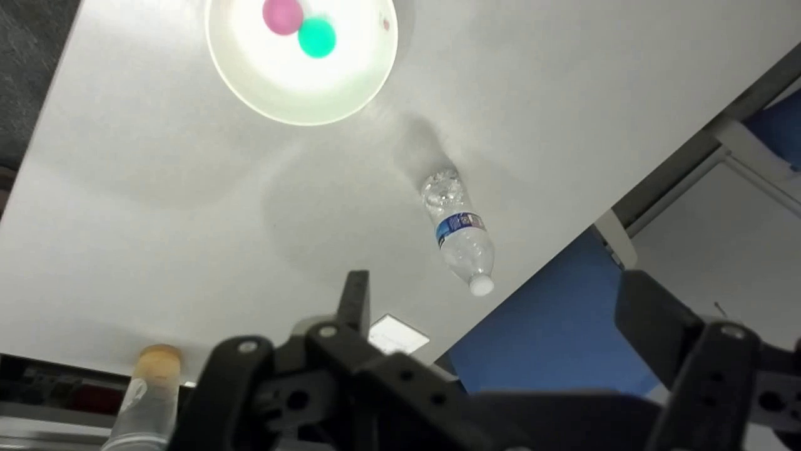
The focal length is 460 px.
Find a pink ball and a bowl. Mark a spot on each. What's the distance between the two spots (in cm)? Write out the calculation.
Pink ball: pixel (279, 19), depth ≈ 45.3 cm
Bowl: pixel (304, 89), depth ≈ 51.5 cm
Gap in the image plane ≈ 5.2 cm
Depth gap = 51.5 - 45.3 = 6.2 cm
Straight-line distance = √(gap in the image plane² + depth gap²) = √(5.2² + 6.2²) = 8.1 cm
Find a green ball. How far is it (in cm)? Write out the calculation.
Pixel: (315, 33)
Edge pixels: (298, 37), (335, 37)
Span in the image = 335 - 298 = 37 px
Real span ≈ 3.8 cm
Distance from the camera = focal length · real span / span in the image = 460 · 3.8 / 37 = 47.2 cm
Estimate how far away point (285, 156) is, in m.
0.598
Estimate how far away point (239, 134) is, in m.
0.566
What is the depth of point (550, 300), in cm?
105.0
